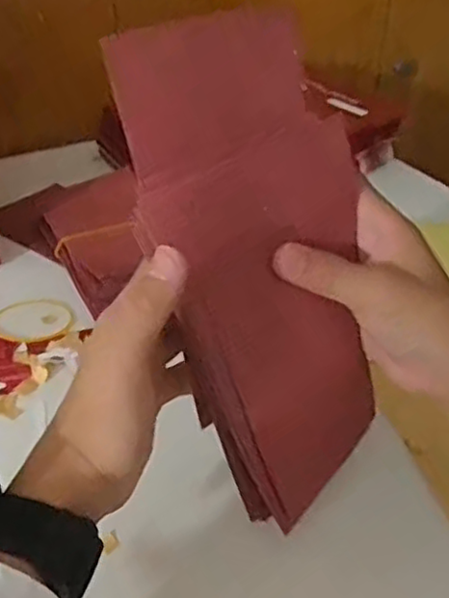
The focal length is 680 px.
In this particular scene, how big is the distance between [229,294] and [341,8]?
75.1cm

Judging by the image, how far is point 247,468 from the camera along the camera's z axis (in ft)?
1.10

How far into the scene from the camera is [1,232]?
24.29 inches

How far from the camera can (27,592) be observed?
0.672ft

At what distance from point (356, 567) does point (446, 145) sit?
4.203 feet

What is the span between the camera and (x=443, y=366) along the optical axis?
0.32 meters

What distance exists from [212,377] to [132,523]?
0.11 metres

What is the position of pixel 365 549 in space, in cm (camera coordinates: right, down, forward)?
(7.6, 13.4, 35.9)

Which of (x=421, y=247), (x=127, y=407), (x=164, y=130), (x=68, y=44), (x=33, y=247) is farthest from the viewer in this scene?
(x=68, y=44)

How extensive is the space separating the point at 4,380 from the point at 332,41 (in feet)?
2.28

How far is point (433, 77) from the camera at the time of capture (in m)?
1.43

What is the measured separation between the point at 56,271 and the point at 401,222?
323mm

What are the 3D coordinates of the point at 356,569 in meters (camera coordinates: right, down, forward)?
(0.070, 0.143, 0.353)

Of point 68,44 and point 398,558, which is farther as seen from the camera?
point 68,44

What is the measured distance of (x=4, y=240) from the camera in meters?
0.61

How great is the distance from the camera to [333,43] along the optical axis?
0.95 metres

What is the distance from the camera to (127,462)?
0.25 meters

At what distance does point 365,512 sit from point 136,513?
0.13 meters

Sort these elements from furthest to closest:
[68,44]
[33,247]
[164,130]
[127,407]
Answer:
[68,44], [33,247], [164,130], [127,407]

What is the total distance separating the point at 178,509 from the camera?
1.205 feet

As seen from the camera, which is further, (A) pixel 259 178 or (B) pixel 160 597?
(B) pixel 160 597

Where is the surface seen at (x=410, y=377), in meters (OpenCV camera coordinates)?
(0.090, 0.039, 0.331)
